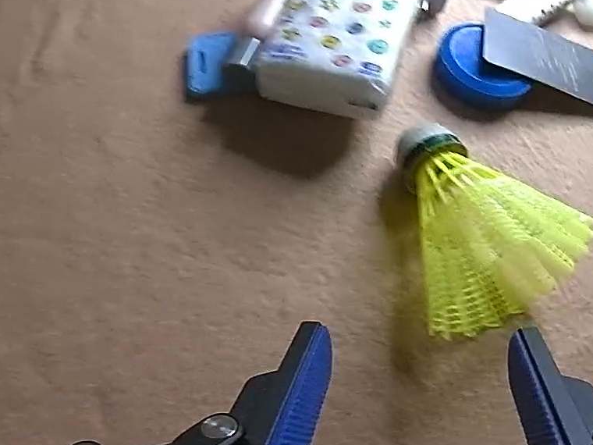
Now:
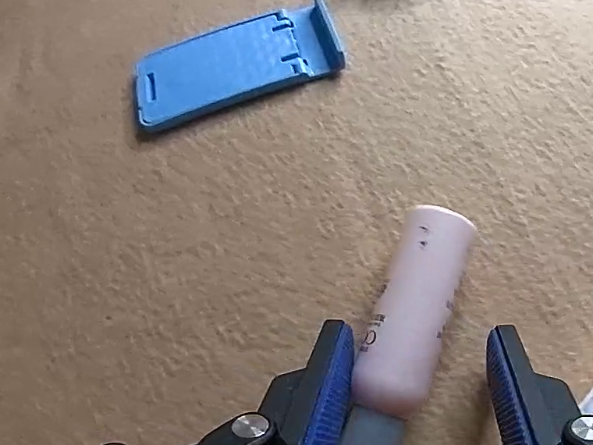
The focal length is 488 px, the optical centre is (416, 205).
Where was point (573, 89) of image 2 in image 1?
[530, 129]
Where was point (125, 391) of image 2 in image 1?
[136, 288]
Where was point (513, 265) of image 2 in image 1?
hidden
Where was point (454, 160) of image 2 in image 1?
hidden
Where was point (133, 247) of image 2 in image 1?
[167, 178]
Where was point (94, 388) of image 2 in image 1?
[108, 282]
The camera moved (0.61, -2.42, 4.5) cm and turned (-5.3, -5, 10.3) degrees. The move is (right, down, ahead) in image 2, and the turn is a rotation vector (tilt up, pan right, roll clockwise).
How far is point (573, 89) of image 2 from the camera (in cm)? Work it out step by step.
Same point in image 1: (530, 129)
Lens distortion: too large to triangulate
Depth by eye ≈ 17.3 cm
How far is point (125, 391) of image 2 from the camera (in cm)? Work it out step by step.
Same point in image 1: (136, 288)
Lens distortion: too large to triangulate
Depth by eye ≈ 12.1 cm
